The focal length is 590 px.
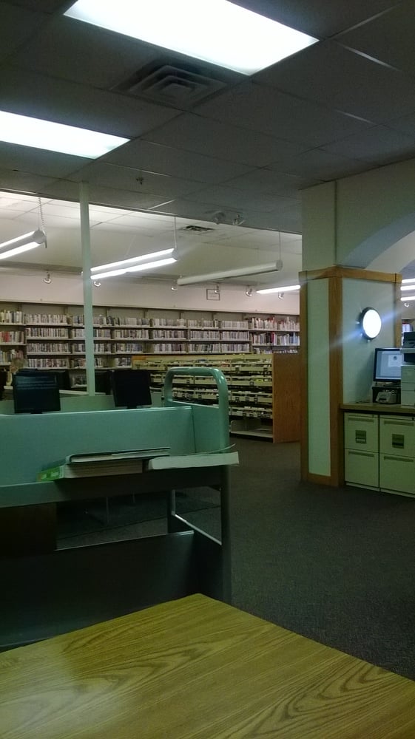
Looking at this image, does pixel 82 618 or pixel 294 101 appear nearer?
pixel 82 618

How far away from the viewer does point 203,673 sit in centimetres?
104

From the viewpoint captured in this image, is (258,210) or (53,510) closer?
(53,510)

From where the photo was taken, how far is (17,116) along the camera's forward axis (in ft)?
14.1

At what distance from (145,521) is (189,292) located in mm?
9401

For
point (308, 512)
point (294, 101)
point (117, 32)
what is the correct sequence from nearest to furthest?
point (117, 32), point (294, 101), point (308, 512)

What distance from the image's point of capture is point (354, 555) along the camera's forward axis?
3.93 m

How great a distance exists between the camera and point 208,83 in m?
3.71

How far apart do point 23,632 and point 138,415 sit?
3.50 feet

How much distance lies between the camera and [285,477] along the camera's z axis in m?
6.43

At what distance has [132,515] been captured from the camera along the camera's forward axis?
4.95 m

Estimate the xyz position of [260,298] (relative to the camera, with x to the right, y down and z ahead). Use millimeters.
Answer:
(1348, -1788, 14883)

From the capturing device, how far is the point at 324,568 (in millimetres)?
3701

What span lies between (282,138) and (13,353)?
794 centimetres

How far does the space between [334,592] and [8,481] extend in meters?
1.93

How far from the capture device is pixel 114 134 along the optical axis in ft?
15.0

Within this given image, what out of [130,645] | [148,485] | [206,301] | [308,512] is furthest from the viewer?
[206,301]

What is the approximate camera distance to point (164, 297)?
13305mm

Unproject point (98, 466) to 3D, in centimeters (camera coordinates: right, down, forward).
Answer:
(-40, 36, 217)

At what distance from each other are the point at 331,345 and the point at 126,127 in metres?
2.84

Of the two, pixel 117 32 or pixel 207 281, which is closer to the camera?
pixel 117 32

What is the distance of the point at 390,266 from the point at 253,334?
8.18 m

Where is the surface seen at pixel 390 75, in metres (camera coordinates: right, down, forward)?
(1.12, -1.81, 3.61)
